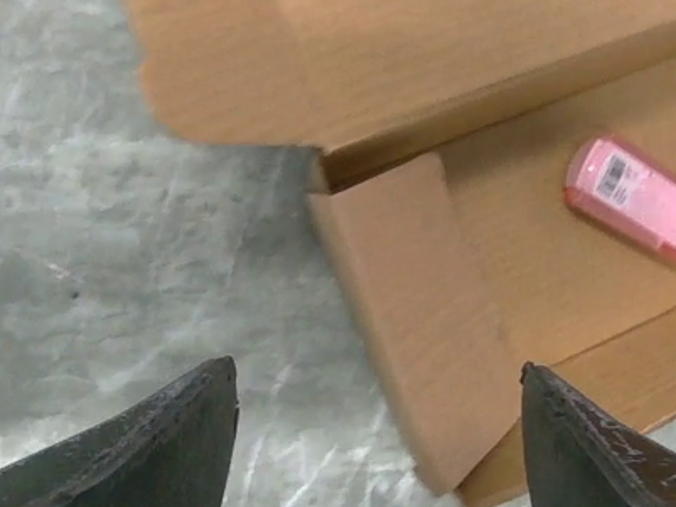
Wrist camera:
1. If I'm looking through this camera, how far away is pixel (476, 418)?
about 207 millimeters
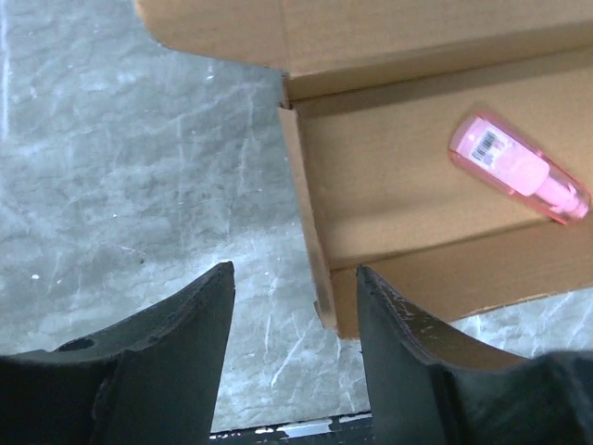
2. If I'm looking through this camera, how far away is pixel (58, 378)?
about 49 millimeters
